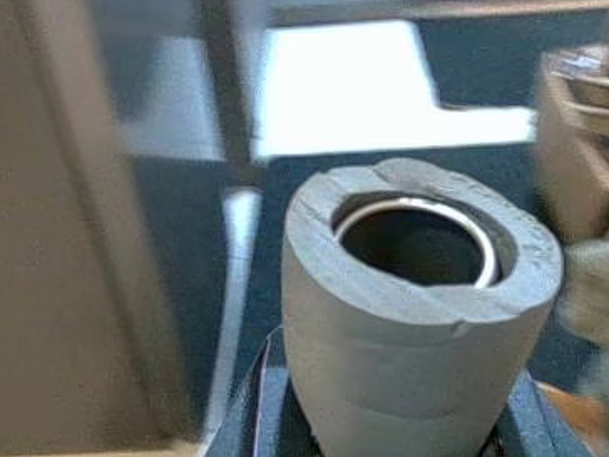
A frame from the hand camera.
Query: Distance of the surface at (340, 431) from the lens? Write numbers in words.
Result: Three inches.
Query: From where this photo was taken, how far away is the surface at (315, 437)? Write numbers in words.
Result: Three inches.
Query: So how far is the surface at (161, 243) from the surface at (340, 431)? Write numbers in words.
Result: Thirty-four inches.
Query: Out of the surface at (161, 243) and the surface at (320, 325), which is closer in?
Result: The surface at (320, 325).
